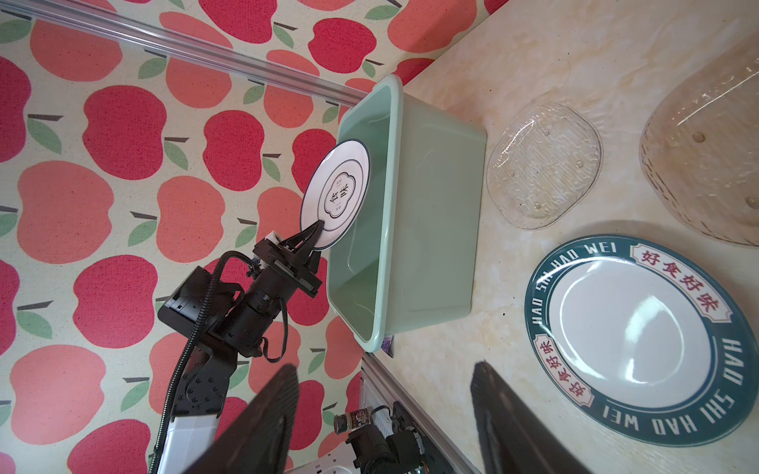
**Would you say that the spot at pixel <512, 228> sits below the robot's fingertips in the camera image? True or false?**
false

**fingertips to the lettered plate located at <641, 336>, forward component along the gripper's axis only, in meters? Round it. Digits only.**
0.12

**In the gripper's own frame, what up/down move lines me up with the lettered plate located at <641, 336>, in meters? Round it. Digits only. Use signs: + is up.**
-0.12

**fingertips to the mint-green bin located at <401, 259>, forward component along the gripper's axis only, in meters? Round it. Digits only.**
0.24

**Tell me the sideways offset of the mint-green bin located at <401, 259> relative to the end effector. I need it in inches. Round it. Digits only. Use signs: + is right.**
1

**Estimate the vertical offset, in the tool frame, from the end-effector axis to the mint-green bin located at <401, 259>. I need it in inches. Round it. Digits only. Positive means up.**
-4

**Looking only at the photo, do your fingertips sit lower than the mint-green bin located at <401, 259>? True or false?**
true

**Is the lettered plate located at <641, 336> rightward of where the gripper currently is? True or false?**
true

